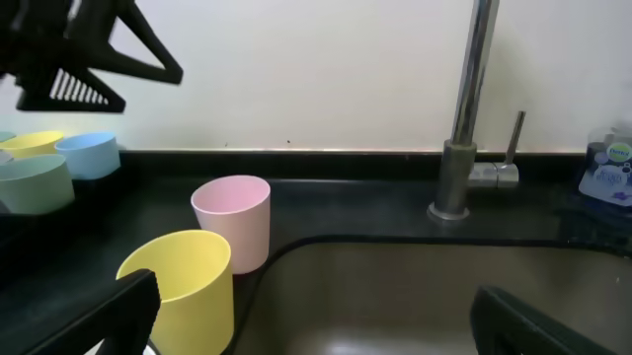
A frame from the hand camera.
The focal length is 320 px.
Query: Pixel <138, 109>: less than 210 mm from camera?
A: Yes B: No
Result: B
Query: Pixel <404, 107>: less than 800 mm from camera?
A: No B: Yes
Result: B
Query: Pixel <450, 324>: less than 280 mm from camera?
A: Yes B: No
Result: B
